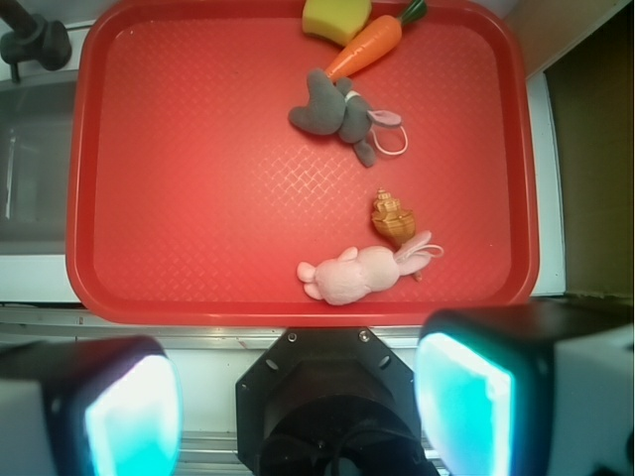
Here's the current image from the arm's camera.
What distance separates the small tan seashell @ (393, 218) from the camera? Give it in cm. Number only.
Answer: 26.1
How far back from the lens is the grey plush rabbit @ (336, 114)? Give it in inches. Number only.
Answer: 10.1
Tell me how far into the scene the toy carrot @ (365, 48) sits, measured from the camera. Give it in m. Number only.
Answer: 0.279
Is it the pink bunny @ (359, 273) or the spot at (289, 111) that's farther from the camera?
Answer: spot at (289, 111)
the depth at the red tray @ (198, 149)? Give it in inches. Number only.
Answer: 11.3
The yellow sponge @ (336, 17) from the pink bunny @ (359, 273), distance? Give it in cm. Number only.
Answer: 22.1
